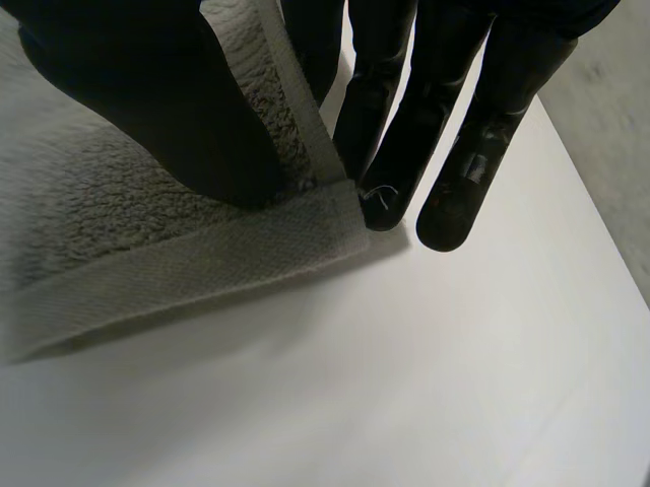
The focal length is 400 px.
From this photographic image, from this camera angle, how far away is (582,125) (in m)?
0.580

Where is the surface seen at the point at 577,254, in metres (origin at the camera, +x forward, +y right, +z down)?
(0.510, 0.329, 0.018)

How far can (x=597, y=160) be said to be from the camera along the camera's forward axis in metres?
0.577

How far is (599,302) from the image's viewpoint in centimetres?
50.0

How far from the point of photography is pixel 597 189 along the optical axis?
58.6cm

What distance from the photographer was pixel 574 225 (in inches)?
20.85

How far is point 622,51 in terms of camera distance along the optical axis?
0.527 metres

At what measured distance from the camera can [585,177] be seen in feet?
1.944

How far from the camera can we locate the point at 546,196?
51.2cm

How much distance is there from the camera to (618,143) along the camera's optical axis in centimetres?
55.4
